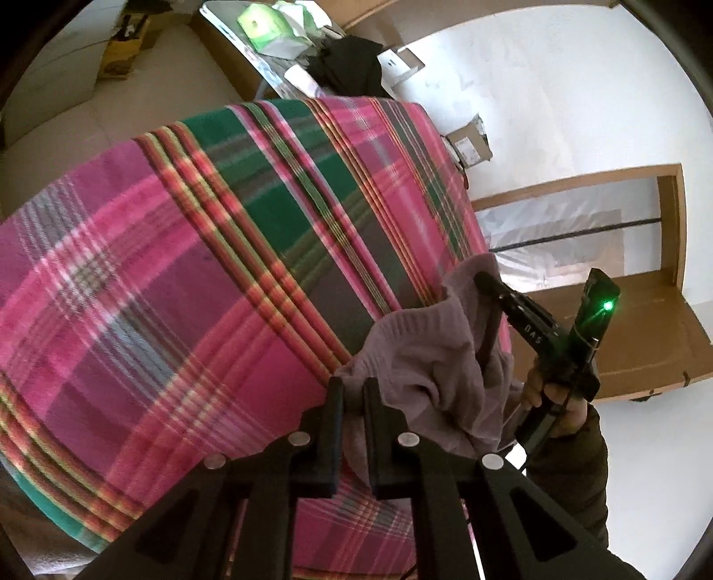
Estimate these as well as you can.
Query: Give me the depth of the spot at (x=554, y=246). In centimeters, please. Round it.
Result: 148
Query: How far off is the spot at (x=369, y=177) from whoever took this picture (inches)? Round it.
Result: 9
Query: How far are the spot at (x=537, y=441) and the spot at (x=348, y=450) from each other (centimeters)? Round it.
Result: 25
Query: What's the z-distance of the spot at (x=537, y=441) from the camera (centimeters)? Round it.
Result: 24
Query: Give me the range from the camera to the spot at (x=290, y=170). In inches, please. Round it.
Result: 6
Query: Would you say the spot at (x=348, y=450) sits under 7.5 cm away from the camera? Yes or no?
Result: No.
